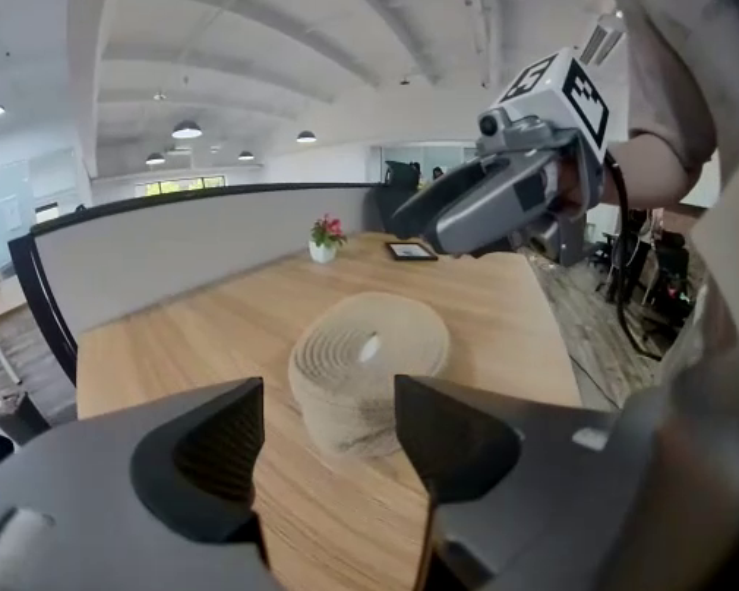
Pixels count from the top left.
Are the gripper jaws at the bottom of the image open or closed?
They are open.
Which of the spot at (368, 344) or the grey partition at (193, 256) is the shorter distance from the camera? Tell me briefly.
The spot at (368, 344), by the look of it.
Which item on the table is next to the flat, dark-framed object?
The small potted plant.
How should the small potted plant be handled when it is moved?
Grasp it gently by its pot and keep it upright so that the flowers are not crushed.
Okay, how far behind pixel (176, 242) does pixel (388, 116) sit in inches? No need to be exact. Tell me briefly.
169in, approximately.
